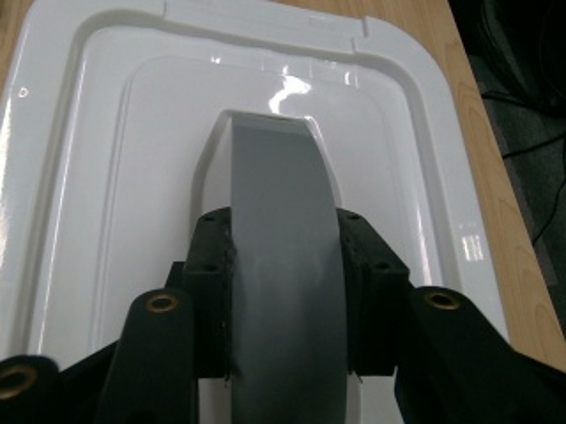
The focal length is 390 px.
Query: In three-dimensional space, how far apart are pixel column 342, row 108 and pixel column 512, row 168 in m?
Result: 1.215
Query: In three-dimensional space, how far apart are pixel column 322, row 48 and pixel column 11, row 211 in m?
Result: 0.252
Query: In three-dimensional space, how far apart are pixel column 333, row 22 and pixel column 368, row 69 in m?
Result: 0.049
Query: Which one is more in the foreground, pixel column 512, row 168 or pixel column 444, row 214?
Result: pixel column 444, row 214
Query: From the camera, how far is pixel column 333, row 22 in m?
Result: 0.325
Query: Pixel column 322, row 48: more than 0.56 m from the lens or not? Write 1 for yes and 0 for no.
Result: 0
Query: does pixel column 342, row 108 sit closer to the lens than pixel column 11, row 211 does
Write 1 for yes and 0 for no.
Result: 0
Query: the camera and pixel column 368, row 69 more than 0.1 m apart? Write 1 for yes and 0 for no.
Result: 1
